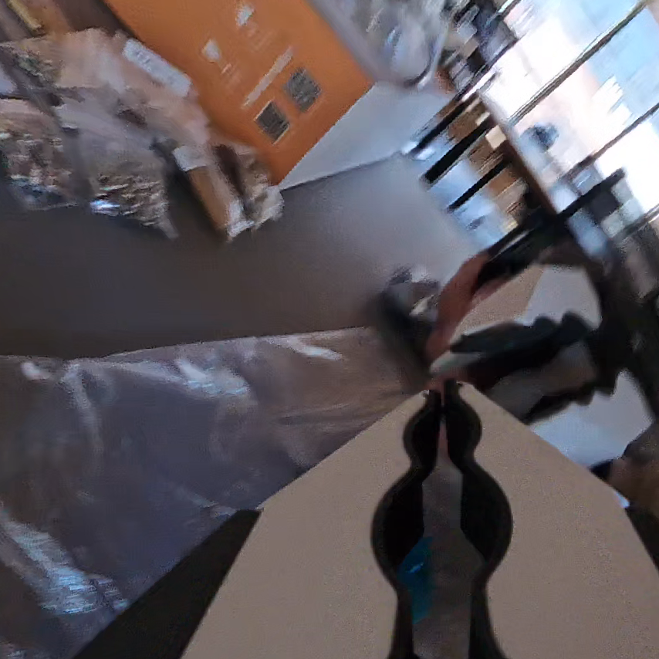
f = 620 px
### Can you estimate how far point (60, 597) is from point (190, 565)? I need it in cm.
Roughly 9.6 cm.

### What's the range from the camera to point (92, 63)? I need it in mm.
313 mm, roughly.

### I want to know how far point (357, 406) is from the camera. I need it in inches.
That's 12.8 in.

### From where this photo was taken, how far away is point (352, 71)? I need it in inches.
That's 14.3 in.

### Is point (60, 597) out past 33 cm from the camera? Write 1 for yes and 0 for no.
0

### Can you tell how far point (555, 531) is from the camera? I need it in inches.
3.2 in or so.

